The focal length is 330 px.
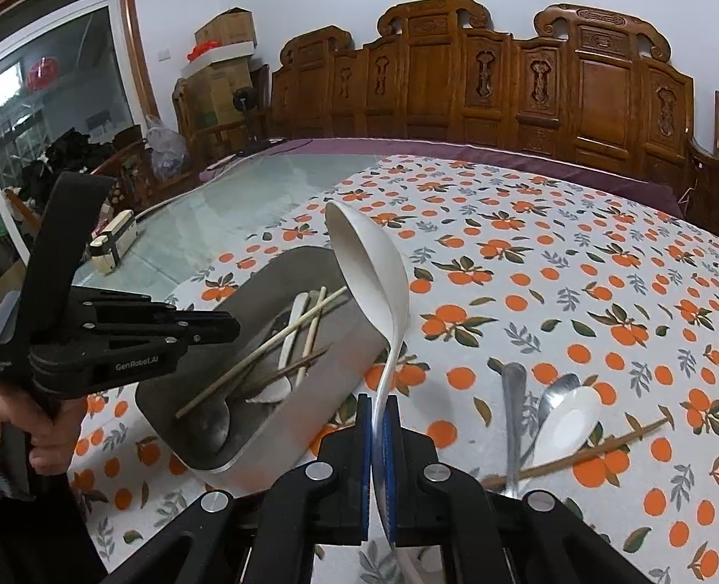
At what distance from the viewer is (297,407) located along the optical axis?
187mm

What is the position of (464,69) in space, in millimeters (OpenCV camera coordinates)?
(399, -907, 1077)

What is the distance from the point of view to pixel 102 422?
0.246 metres

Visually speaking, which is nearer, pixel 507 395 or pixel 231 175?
pixel 507 395

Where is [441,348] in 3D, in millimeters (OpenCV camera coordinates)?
(66, 45, 261)

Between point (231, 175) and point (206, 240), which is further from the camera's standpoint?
point (231, 175)

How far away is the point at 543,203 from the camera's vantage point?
0.450 meters

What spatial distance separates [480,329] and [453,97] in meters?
1.244

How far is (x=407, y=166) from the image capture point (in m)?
0.645

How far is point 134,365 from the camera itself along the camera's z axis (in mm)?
136

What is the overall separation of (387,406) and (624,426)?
0.196 m

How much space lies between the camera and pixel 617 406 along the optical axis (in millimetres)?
182

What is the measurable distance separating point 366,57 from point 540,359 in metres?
1.609

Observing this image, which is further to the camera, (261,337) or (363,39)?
(363,39)

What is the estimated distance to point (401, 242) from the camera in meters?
0.400

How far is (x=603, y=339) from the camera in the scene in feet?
0.761

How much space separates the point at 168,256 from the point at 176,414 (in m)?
0.380

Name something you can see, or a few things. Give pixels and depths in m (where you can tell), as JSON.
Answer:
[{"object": "white ladle", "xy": [374, 278]}, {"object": "brown chopstick", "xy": [597, 451], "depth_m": 0.160}, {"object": "white soup spoon", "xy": [569, 424], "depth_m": 0.171}, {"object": "steel handle", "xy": [512, 419], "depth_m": 0.198}, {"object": "steel spoon", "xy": [558, 392], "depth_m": 0.193}]
